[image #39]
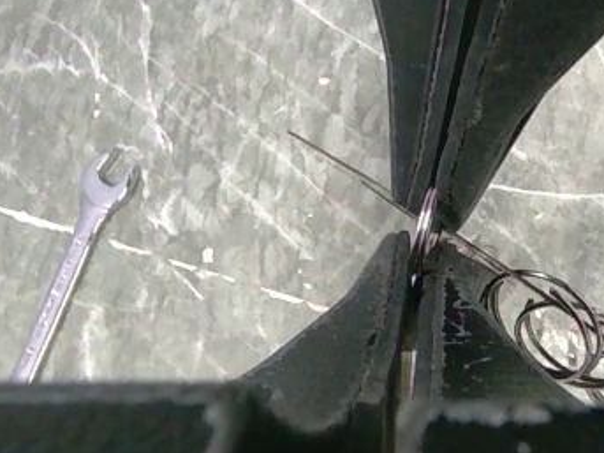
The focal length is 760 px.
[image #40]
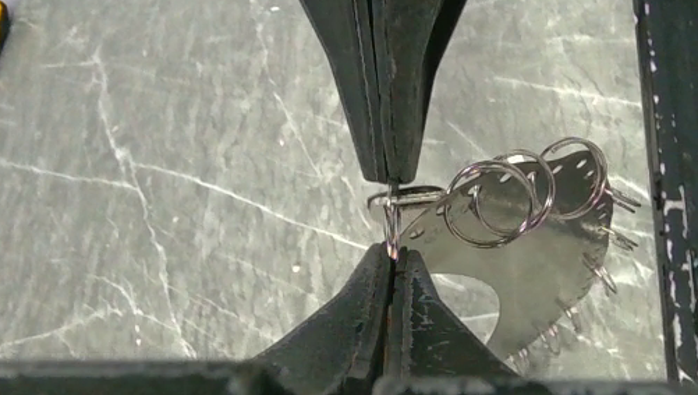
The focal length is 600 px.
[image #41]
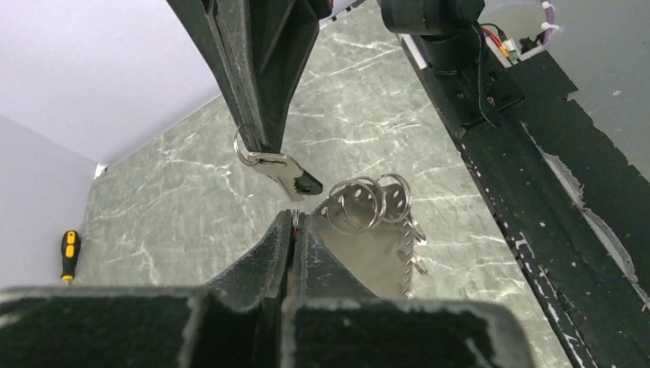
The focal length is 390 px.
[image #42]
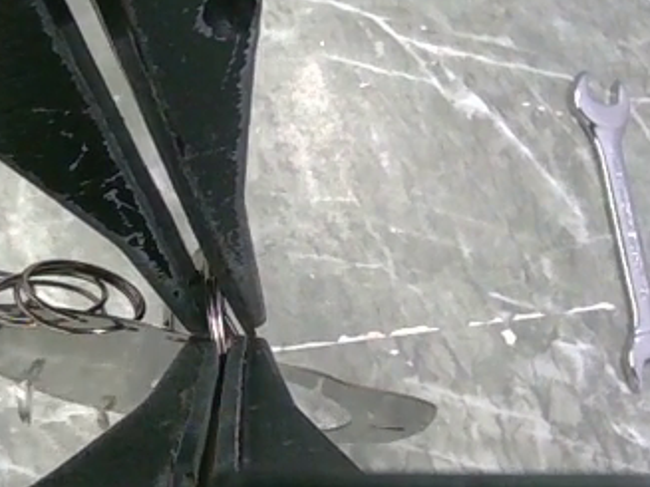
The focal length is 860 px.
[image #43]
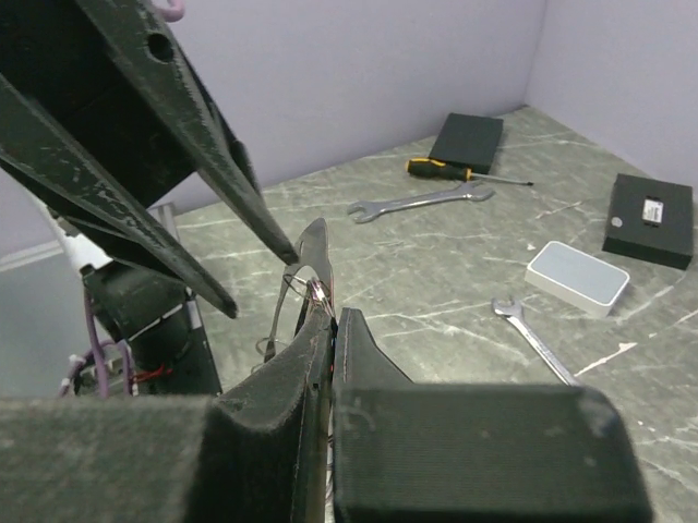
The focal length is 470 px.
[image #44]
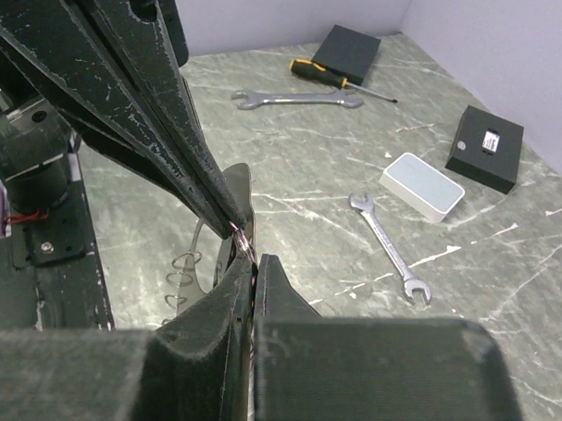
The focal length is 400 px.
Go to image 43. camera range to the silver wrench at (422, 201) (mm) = 721
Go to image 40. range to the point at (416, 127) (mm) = 136
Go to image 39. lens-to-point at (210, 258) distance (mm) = 421
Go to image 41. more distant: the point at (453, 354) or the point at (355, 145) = point at (355, 145)
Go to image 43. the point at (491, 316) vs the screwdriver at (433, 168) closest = point at (491, 316)
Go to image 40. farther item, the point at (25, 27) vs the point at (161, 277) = point at (25, 27)
